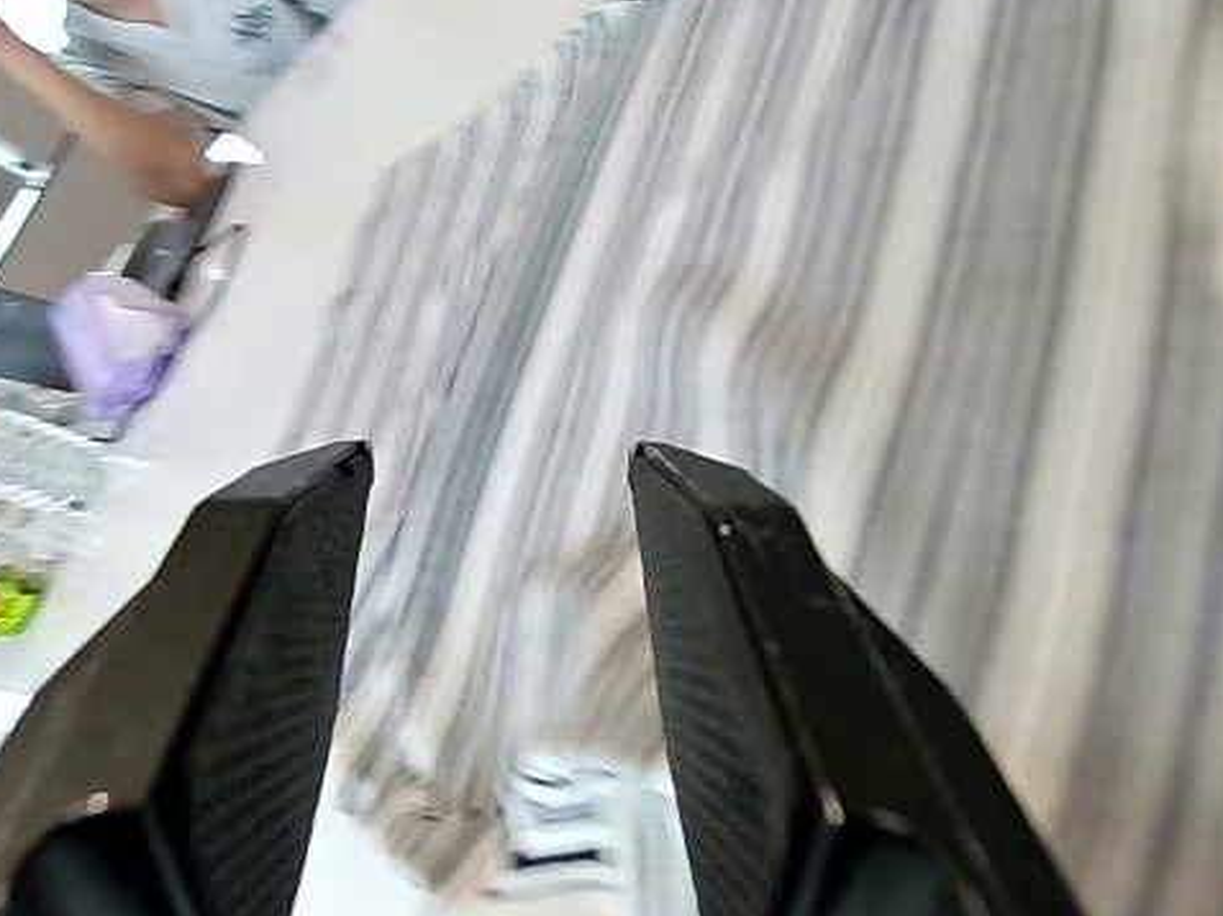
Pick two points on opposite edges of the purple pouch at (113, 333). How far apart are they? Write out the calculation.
Physical size ≈ 11.2 cm
Opposite edges: (79, 393), (141, 286)
Size in pixels = √((141 − 79)² + (393 − 286)²) = 124 px
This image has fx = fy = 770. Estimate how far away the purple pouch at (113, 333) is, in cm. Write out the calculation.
Depth = focal length × physical size ÷ size in pixels = 770 × 11.2 ÷ 124 = 69.5 cm
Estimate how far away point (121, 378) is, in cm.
68.7
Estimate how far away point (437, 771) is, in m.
0.226
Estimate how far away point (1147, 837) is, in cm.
10.9
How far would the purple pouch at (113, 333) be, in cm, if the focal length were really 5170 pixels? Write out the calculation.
Depth = focal length × physical size ÷ size in pixels = 5170 × 11.2 ÷ 124 = 467.0 cm
